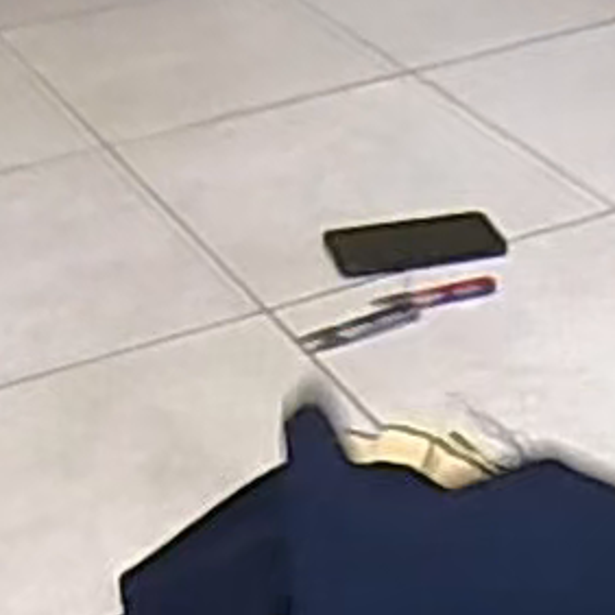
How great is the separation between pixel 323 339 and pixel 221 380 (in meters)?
0.111

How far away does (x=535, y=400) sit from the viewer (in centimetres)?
124.7

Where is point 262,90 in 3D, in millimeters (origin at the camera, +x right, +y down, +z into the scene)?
(-53, -245, 1715)

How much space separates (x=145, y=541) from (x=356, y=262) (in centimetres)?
43.7

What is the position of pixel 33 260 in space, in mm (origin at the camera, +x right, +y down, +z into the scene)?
(-262, -45, 1402)

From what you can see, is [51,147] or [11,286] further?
[51,147]

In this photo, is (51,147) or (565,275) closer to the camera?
(565,275)

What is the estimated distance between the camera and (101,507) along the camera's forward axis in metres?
1.103

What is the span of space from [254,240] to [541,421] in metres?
0.357

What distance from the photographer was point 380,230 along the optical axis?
146.0 centimetres

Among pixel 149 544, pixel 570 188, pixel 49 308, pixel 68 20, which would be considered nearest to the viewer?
pixel 149 544

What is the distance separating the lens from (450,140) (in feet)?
5.291

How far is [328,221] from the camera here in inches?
57.47

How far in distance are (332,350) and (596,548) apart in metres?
0.430

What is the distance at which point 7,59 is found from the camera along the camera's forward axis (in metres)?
1.723

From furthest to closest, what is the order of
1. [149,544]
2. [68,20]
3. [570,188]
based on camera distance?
[68,20] > [570,188] > [149,544]

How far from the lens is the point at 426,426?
3.840ft

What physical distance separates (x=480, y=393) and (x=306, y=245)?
268 millimetres

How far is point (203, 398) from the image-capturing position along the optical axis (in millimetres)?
1220

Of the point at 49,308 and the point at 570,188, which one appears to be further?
the point at 570,188

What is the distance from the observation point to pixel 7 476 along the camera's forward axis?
1.133 meters

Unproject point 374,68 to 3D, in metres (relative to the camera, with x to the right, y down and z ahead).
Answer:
(0.076, -0.280, 1.794)

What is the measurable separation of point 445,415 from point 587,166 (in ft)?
1.482
